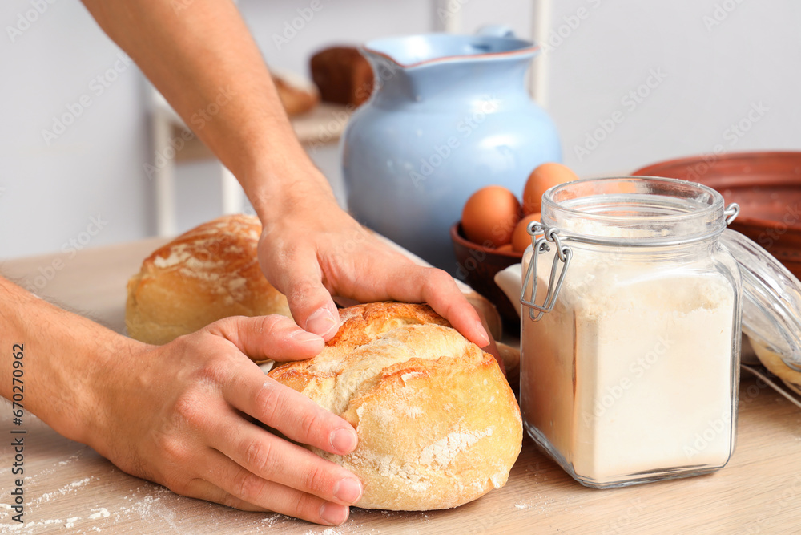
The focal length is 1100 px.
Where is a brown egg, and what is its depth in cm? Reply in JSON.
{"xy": [490, 216], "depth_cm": 78.6}
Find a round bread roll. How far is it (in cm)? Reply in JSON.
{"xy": [413, 407], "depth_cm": 58.0}
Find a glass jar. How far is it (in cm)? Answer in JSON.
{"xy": [630, 331], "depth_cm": 58.2}
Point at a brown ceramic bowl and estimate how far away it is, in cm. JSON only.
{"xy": [485, 272], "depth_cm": 77.1}
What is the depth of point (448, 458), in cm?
57.8
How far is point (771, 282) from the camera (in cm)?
63.4
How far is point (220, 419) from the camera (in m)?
0.587
